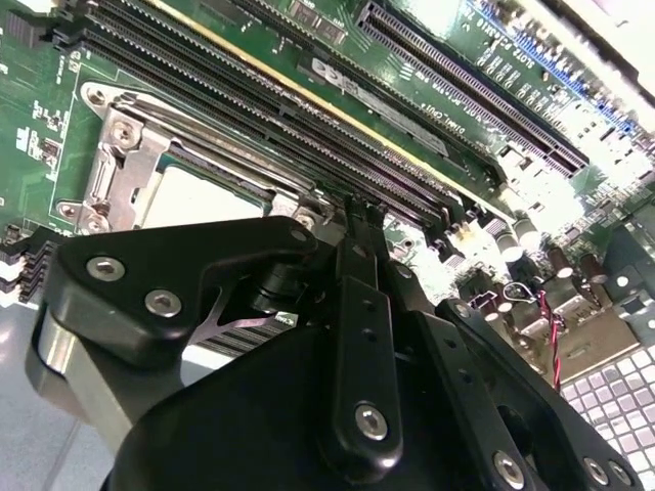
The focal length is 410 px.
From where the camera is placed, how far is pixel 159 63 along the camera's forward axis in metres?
0.121

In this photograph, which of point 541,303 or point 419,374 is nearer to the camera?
point 419,374

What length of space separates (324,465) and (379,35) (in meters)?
0.102

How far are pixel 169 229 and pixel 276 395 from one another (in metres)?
0.045

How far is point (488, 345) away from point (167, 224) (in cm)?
12.1

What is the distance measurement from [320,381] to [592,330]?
0.150 metres

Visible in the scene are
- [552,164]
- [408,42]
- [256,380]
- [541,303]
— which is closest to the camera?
[256,380]

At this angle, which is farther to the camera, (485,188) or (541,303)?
(541,303)

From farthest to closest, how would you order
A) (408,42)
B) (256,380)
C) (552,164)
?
(552,164) → (408,42) → (256,380)

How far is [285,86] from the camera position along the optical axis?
12.6 centimetres

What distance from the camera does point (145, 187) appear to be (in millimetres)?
146

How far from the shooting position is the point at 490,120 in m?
0.124

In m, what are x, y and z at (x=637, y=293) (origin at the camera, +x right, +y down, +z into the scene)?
(0.121, 0.020, 0.156)

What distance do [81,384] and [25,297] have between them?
14.6cm

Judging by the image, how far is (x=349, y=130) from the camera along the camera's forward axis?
0.136 meters

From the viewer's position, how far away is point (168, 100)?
13.1 centimetres

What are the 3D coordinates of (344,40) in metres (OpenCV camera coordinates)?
(0.005, -0.059, 0.118)

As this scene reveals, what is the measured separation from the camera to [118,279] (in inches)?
2.83

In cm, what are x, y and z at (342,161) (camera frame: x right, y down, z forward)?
(0.6, -2.9, 14.4)

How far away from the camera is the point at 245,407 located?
0.212 ft

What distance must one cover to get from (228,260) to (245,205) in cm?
6.2

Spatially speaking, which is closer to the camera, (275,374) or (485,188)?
(275,374)

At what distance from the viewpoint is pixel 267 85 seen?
0.126m
